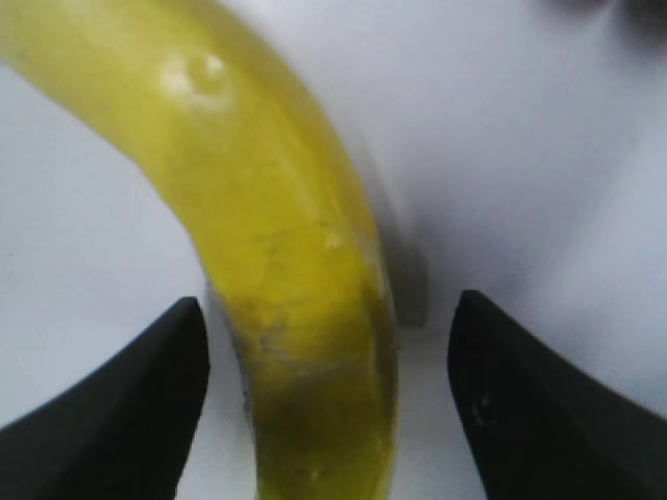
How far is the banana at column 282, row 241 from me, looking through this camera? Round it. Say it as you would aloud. nine centimetres
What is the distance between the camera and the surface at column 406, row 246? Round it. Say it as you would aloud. twelve centimetres
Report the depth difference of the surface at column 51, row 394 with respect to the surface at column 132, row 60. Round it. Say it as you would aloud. six centimetres
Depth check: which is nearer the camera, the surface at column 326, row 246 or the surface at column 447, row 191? the surface at column 326, row 246
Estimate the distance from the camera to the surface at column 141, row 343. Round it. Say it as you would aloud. nine centimetres
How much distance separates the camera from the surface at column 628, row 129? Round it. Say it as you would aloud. eleven centimetres
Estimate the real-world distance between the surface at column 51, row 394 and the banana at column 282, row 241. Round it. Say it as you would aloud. nine centimetres
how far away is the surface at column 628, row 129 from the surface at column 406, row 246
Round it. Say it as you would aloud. five centimetres
